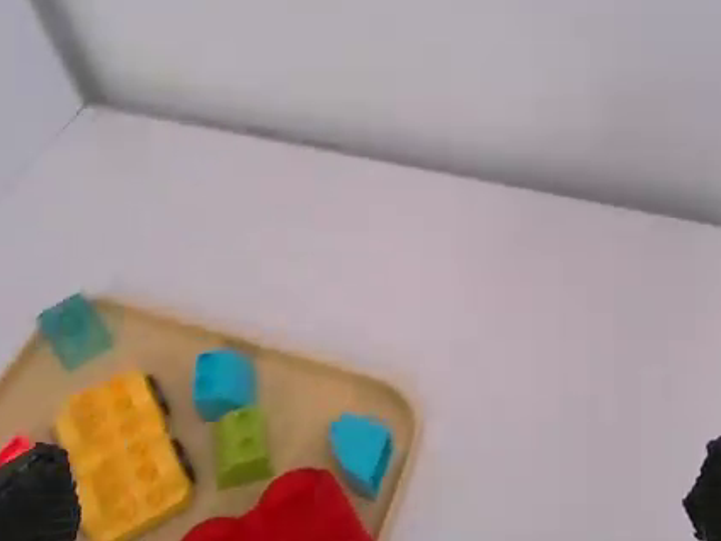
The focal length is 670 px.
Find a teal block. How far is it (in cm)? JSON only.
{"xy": [77, 330], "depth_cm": 43.1}
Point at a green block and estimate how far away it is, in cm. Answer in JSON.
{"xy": [245, 448], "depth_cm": 36.3}
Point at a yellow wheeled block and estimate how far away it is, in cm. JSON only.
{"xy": [118, 455], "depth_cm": 36.8}
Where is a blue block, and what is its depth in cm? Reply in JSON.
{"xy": [225, 381], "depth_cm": 39.0}
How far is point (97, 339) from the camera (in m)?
0.44
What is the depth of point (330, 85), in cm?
53.4
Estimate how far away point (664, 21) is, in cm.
40.4
